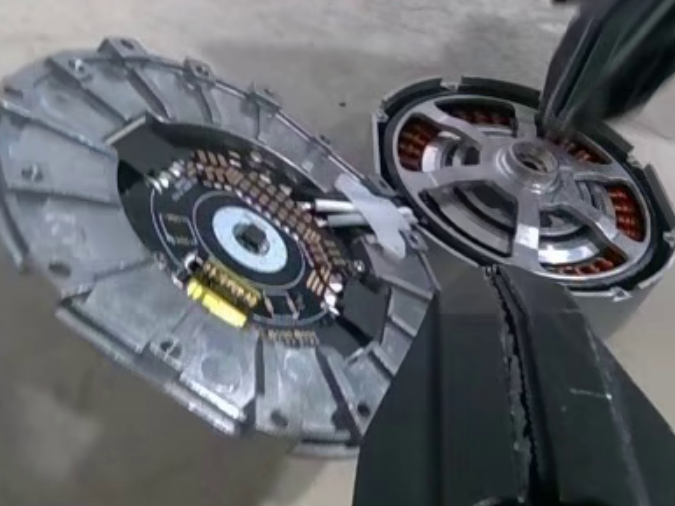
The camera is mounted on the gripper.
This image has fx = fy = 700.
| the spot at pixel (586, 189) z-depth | 205 millimeters |
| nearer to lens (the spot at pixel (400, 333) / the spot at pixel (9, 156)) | the spot at pixel (9, 156) |
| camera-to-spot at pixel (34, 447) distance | 148 millimeters |
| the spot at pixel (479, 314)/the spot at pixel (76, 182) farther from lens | the spot at pixel (76, 182) |
